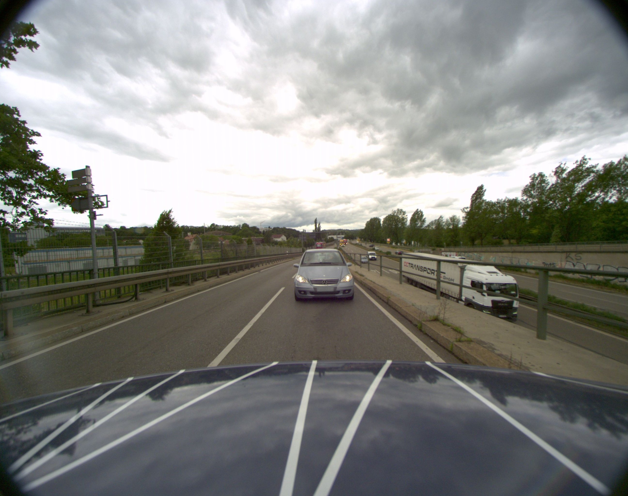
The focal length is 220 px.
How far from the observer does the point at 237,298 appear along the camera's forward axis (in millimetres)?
7861

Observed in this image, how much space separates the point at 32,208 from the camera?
703 cm

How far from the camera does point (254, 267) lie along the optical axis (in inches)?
777

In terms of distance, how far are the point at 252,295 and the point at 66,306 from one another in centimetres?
476

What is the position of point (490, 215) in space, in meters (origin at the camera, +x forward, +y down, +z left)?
(51.64, -8.28, -41.15)

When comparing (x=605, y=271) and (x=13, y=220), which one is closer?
(x=13, y=220)

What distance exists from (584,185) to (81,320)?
6413 centimetres

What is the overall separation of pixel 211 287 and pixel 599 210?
55.2 metres

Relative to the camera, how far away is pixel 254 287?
10.2 m

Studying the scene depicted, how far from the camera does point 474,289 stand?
17296 mm

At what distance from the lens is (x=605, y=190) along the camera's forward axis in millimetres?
37982

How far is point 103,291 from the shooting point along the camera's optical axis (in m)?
5.42

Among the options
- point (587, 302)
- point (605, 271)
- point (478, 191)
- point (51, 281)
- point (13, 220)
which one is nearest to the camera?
point (51, 281)

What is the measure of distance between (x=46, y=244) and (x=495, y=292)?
2385 centimetres

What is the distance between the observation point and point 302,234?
7194cm

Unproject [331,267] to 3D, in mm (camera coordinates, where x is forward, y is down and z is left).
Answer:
(6894, 547, -506)

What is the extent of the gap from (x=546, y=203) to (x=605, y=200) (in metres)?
7.90

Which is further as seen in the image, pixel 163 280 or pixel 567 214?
pixel 567 214

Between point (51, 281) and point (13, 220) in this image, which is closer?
point (51, 281)

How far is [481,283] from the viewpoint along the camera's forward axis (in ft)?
61.8

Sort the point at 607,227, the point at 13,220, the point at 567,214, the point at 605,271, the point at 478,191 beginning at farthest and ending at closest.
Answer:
1. the point at 478,191
2. the point at 567,214
3. the point at 607,227
4. the point at 605,271
5. the point at 13,220

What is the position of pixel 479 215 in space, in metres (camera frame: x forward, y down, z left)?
(53.52, -8.56, -39.93)

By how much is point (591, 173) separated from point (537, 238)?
19.1 metres
